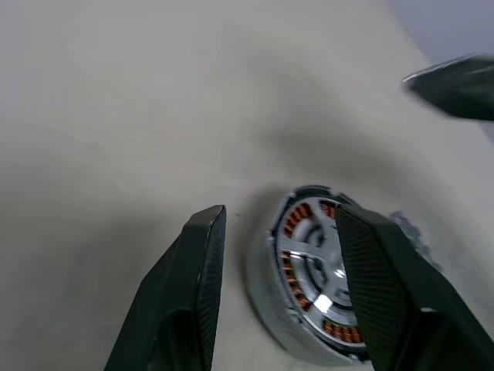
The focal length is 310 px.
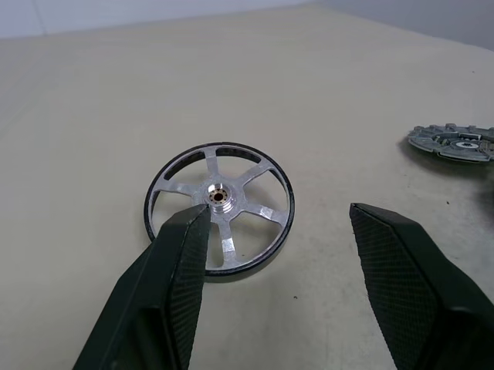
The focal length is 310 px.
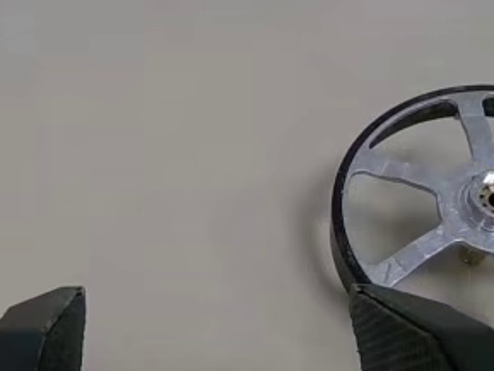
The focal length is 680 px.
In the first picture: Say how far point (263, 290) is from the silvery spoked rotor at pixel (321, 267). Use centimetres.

A straight line from point (263, 290) to the silvery spoked rotor at pixel (321, 267) would be 3.1 cm long.

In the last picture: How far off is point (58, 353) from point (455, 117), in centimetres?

The actual distance between point (455, 117) and point (58, 353) is close to 15.6 cm.

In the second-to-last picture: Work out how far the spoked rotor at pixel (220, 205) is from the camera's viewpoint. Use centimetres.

The depth of the spoked rotor at pixel (220, 205) is 15.3 cm.

